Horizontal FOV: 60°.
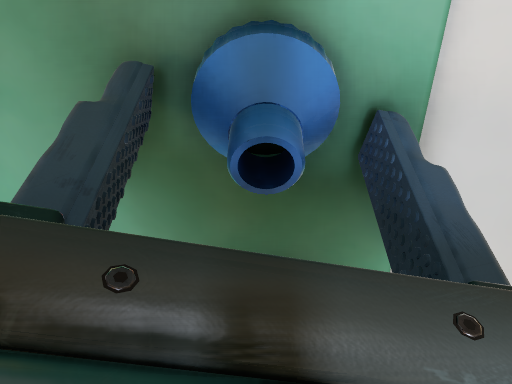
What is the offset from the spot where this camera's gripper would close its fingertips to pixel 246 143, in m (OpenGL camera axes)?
(-0.005, -0.013, 0.031)

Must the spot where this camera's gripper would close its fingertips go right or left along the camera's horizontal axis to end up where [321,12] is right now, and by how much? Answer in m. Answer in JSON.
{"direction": "right", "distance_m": 0.019}

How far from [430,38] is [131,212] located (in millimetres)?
137

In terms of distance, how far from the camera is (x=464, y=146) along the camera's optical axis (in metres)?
0.183

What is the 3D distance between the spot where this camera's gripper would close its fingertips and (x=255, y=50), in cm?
2.3

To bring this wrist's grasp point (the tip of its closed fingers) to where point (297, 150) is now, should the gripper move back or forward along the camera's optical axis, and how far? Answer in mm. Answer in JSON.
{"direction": "back", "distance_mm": 30}

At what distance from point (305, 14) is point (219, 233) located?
0.104 metres

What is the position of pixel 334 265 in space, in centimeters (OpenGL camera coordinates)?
(1.2, -1.1, -7.0)

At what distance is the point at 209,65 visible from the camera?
0.457 ft

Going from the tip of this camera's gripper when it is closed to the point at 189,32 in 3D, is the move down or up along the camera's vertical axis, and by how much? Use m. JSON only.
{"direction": "up", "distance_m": 0.026}

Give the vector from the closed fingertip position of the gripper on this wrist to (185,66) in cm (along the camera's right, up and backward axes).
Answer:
(-2.7, 1.7, -0.4)

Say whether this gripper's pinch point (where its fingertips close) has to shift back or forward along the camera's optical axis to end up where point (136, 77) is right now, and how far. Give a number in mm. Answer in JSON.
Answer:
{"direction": "back", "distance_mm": 20}

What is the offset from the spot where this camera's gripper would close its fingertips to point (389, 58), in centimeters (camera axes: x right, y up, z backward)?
(4.3, 1.9, -0.1)

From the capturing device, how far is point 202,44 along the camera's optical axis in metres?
0.149

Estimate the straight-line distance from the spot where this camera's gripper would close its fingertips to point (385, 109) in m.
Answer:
0.047

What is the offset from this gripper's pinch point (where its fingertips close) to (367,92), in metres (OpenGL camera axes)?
(0.038, 0.009, -0.009)

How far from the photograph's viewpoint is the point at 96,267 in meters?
0.060

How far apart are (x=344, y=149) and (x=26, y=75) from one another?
11.9 centimetres

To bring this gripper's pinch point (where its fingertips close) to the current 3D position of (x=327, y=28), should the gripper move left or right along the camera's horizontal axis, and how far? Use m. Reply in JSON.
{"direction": "right", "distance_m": 0.021}

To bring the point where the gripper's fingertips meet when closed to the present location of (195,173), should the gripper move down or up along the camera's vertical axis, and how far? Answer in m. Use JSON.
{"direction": "down", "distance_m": 0.019}
